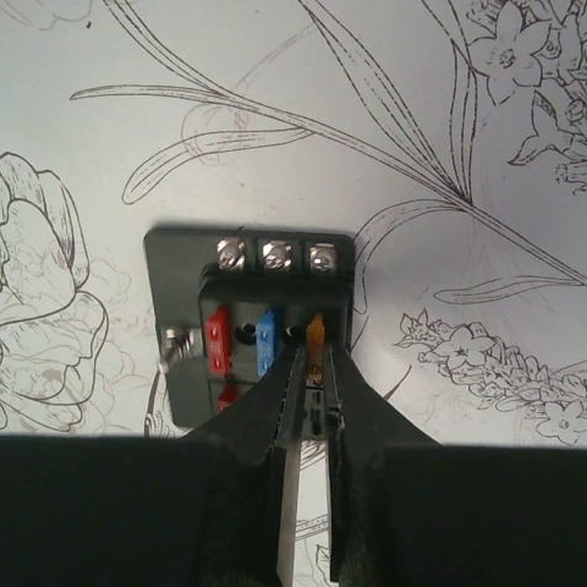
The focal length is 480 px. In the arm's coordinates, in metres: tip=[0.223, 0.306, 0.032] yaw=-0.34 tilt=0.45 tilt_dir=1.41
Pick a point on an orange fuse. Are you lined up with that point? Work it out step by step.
Orange fuse: at (317, 332)
Where the gripper would land: (304, 338)
Error right in the picture ≈ 0.005 m
Error up in the picture ≈ 0.005 m
Picture right, in the arm's axes = (cos(yaw), sin(yaw)) = (cos(-0.34), sin(-0.34)) = (0.943, -0.333)
Picture up, in the arm's axes = (-sin(yaw), cos(yaw)) = (0.333, 0.943)
Move = error right * picture right + error up * picture up = 0.005 * (0.943, -0.333) + 0.005 * (0.333, 0.943) = (0.006, 0.003) m
Target = tip + move = (0.223, 0.306) + (0.006, 0.003) = (0.229, 0.309) m
Distance to move = sqrt(0.006^2 + 0.003^2) = 0.007 m
Lined up (within 0.02 m)? 0.007 < 0.02, so yes
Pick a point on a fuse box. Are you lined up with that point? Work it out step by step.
Fuse box: at (246, 259)
Where the gripper would land: (304, 338)
Error right in the picture ≈ -0.020 m
Error up in the picture ≈ 0.023 m
Picture right, in the arm's axes = (cos(yaw), sin(yaw)) = (cos(-0.34), sin(-0.34)) = (0.943, -0.333)
Picture up, in the arm's axes = (-sin(yaw), cos(yaw)) = (0.333, 0.943)
Move = error right * picture right + error up * picture up = -0.020 * (0.943, -0.333) + 0.023 * (0.333, 0.943) = (-0.011, 0.028) m
Target = tip + move = (0.223, 0.306) + (-0.011, 0.028) = (0.212, 0.334) m
Distance to move = sqrt((-0.011)^2 + 0.028^2) = 0.030 m
Lined up (within 0.02 m)? 0.030 >= 0.02, so no
